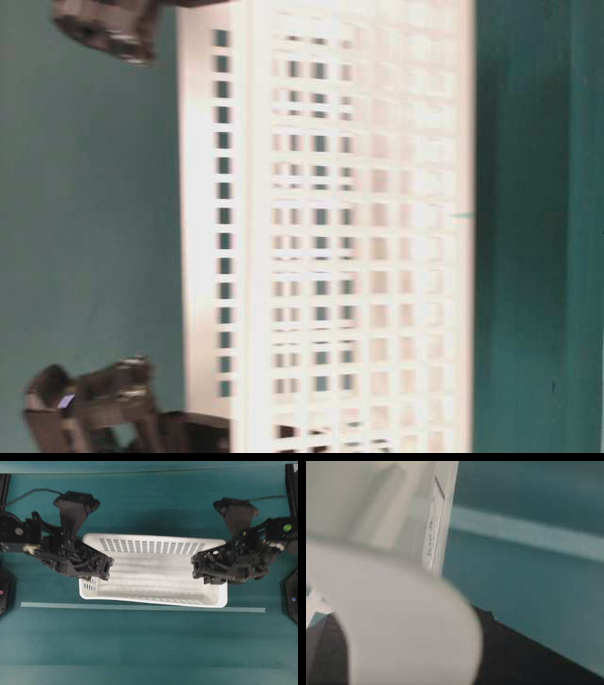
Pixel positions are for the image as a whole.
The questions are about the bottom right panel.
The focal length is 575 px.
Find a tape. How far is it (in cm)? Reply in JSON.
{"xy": [567, 542], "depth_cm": 28.6}
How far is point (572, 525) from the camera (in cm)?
28.1
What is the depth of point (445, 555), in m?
0.312
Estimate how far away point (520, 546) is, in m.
0.296
